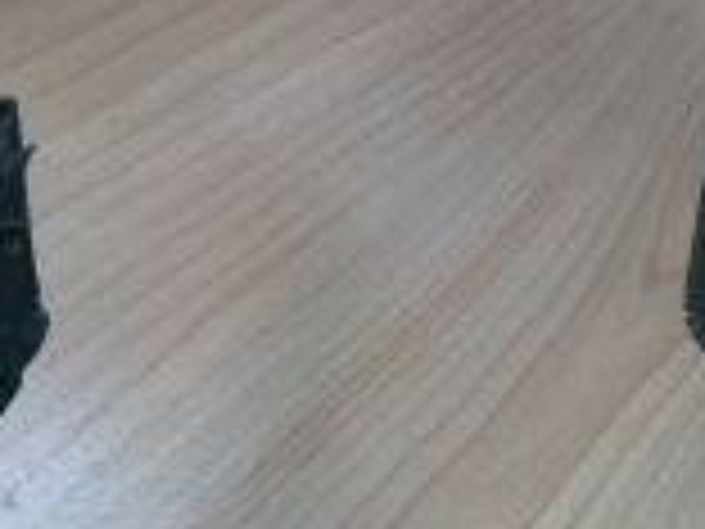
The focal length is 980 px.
When you look at this picture and think about how far things are from the camera, which would you say is nearer, the point at (x=472, y=115) or the point at (x=110, y=223)? the point at (x=110, y=223)
When you look at this picture and think about how far things are from the camera, which would you say is nearer, the point at (x=521, y=291) or the point at (x=386, y=29)? the point at (x=521, y=291)
At what distance from the camera does the point at (x=277, y=88) appear? 226 millimeters
